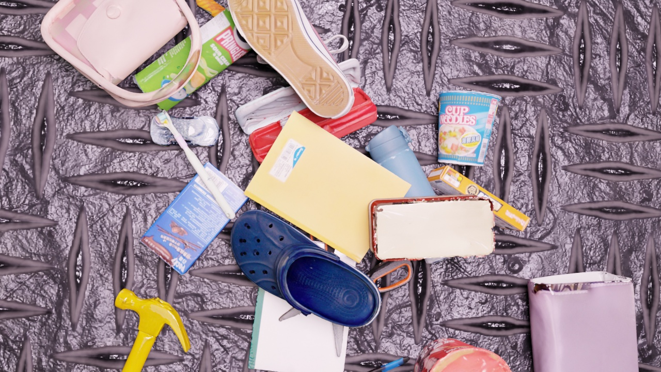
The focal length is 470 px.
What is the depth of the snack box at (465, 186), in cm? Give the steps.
Edge pixels: (430, 171), (525, 228)
Physical span across the line of sight: about 17.5 cm
Span in pixels = sqrt((525 - 430)^2 + (228 - 171)^2) = 111 px
Distance from the camera = focal length * physical span / span in pixels = 470 * 17.5 / 111 = 74.1 cm
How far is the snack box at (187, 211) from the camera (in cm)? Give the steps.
Edge pixels: (228, 178), (160, 258)
Physical span across the line of sight: about 16.2 cm
Span in pixels = sqrt((228 - 160)^2 + (258 - 178)^2) = 105 px
Distance from the camera = focal length * physical span / span in pixels = 470 * 16.2 / 105 = 72.5 cm
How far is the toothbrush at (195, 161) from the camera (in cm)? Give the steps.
Edge pixels: (158, 113), (230, 219)
Physical span across the line of sight: about 19.1 cm
Span in pixels = sqrt((230 - 158)^2 + (219 - 113)^2) = 128 px
Distance from the camera = focal length * physical span / span in pixels = 470 * 19.1 / 128 = 70.1 cm
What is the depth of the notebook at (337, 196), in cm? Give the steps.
Edge pixels: (254, 174), (369, 248)
Physical span across the line of sight: about 20.3 cm
Span in pixels = sqrt((369 - 254)^2 + (248 - 174)^2) = 137 px
Distance from the camera = focal length * physical span / span in pixels = 470 * 20.3 / 137 = 69.6 cm
